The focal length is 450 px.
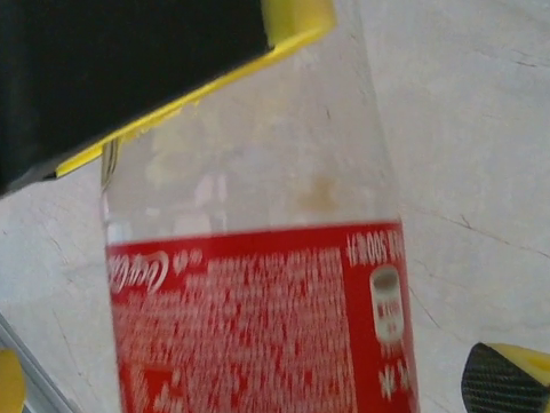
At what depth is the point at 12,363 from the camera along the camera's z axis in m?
0.087

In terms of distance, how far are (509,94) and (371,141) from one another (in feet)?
0.219

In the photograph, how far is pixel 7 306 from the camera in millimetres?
345

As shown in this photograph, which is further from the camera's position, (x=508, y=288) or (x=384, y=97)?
(x=384, y=97)

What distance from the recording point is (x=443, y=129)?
9.08 inches

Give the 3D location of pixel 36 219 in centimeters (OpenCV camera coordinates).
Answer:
(-18.8, 1.0, 33.8)

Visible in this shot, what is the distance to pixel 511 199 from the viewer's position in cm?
21.8

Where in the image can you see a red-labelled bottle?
[258,359]

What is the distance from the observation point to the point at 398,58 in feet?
0.789

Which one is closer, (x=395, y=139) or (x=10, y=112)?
(x=10, y=112)

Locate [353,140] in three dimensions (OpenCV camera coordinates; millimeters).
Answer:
(43, -36, 249)

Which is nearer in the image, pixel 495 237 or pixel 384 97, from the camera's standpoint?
pixel 495 237

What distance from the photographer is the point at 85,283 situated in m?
0.313

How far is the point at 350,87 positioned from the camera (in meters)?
0.251

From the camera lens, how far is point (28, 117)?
4.7 centimetres

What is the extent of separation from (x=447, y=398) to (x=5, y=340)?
0.324 metres

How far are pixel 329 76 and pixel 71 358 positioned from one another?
26.2 centimetres

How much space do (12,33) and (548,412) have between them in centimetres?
9.1
